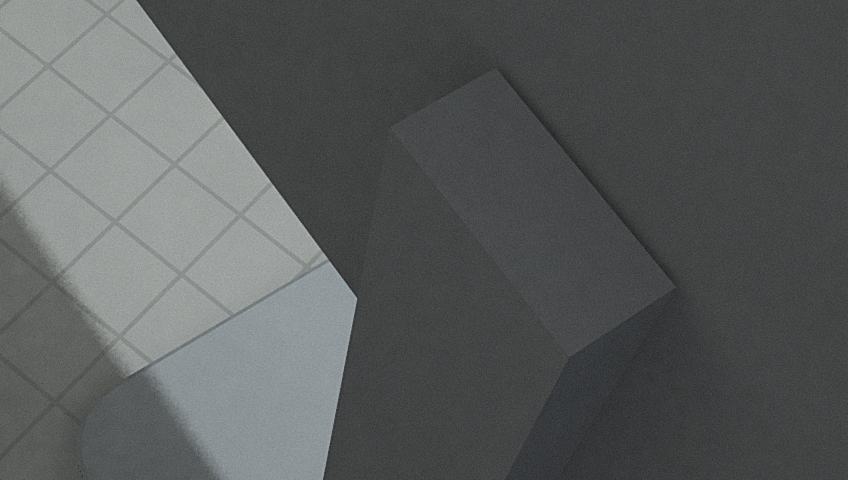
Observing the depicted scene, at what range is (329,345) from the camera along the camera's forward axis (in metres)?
0.563

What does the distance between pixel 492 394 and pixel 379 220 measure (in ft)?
0.139

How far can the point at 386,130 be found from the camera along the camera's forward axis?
368 millimetres

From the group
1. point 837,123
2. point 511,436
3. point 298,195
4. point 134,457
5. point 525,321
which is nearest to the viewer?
point 837,123

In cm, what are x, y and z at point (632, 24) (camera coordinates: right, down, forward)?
(3.4, -3.5, 25.5)

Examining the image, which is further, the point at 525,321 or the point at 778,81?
the point at 525,321

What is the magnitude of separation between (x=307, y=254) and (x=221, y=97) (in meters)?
0.134

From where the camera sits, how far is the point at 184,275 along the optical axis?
57.9 centimetres

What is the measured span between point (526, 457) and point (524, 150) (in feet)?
0.243

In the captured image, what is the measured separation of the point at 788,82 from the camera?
0.227m

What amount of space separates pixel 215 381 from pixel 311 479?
0.161ft

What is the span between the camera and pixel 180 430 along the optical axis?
0.542 metres

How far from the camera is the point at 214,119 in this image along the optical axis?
2.001ft

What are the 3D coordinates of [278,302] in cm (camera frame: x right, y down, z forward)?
(-5.3, 2.3, 56.8)

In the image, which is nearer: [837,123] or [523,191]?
[837,123]

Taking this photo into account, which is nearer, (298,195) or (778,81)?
(778,81)

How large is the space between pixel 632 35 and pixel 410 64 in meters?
0.089

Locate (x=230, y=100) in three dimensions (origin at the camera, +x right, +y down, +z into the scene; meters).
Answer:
(-0.057, -0.041, 0.458)

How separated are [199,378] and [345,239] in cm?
14.0

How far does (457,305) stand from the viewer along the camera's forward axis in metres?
0.309

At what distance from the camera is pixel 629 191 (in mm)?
284

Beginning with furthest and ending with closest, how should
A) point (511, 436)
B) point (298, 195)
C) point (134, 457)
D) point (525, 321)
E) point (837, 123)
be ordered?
point (134, 457) → point (298, 195) → point (511, 436) → point (525, 321) → point (837, 123)

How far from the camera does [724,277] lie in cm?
27.1
